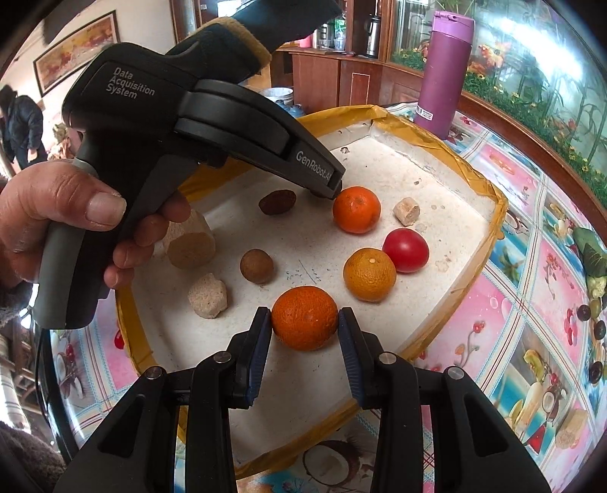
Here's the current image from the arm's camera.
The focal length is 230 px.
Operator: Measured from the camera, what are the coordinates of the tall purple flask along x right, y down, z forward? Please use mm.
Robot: (210, -238, 213)
